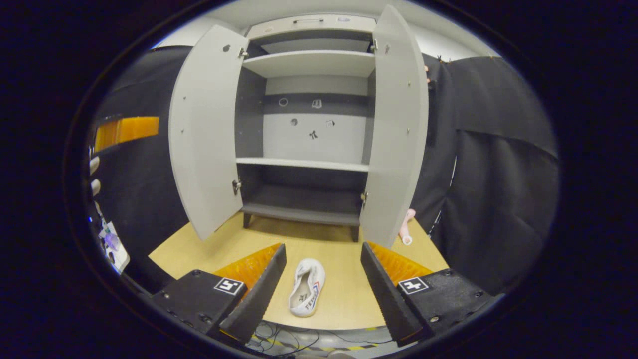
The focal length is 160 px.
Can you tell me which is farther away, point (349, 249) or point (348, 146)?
point (348, 146)

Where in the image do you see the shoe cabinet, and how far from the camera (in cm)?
(309, 134), 73 cm

